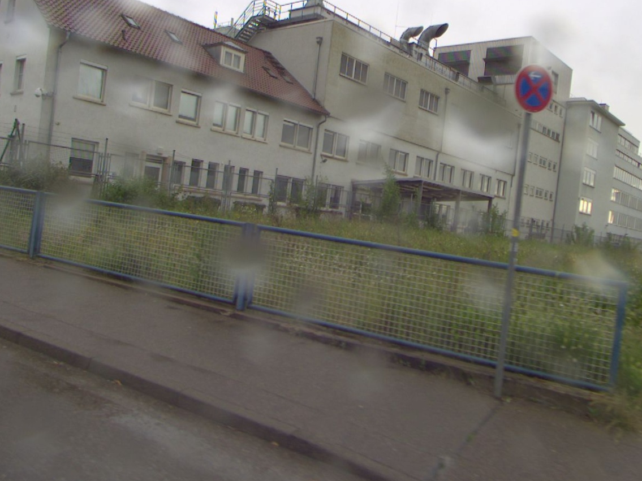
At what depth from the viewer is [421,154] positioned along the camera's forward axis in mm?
42266

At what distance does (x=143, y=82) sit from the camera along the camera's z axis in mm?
25135

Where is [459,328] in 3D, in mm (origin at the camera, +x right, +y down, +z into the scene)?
(1462, 893, 5927)

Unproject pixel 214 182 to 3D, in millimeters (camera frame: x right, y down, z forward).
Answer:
(-5474, -2889, 28617)

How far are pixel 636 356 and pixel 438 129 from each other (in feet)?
129

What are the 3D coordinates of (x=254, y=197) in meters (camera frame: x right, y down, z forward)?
(-3.65, -2.30, 30.76)

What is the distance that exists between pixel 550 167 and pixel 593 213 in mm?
10025

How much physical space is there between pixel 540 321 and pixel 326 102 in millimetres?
29644

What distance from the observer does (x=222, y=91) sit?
28091 millimetres

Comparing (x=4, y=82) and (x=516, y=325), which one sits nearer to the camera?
(x=516, y=325)

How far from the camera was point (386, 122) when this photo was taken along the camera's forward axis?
38424mm

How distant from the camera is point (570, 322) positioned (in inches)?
239

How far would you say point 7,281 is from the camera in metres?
7.40

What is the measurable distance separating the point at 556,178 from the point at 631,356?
63200 mm

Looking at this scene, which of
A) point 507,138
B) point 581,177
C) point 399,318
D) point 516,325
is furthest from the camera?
point 581,177

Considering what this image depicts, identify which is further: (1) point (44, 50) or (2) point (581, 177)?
(2) point (581, 177)

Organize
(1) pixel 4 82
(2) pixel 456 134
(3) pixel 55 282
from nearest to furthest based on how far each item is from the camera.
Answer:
(3) pixel 55 282 → (1) pixel 4 82 → (2) pixel 456 134

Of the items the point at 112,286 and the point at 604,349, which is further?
the point at 112,286

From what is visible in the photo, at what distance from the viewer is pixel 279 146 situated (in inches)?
1237

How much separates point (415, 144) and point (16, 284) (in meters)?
36.6

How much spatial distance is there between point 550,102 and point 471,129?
147 feet

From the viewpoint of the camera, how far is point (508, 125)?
173 ft

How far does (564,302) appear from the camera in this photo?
5939 millimetres
